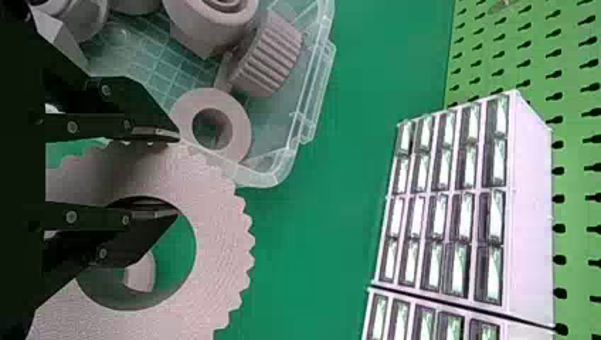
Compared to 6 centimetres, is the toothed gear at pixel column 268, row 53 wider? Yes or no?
yes
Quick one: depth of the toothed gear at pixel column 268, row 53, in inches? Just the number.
14.2
